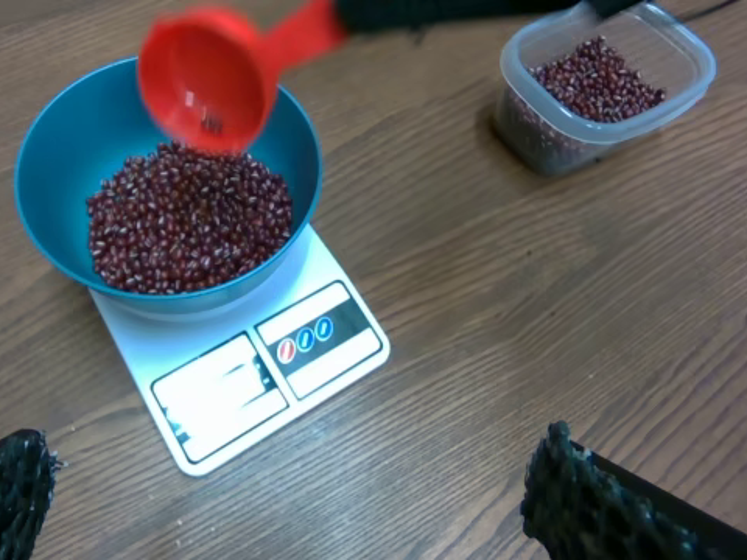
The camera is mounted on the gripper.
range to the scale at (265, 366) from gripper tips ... 22.4 cm
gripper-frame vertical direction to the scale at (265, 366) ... down
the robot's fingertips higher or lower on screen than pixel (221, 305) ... lower
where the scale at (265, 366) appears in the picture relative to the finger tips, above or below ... above
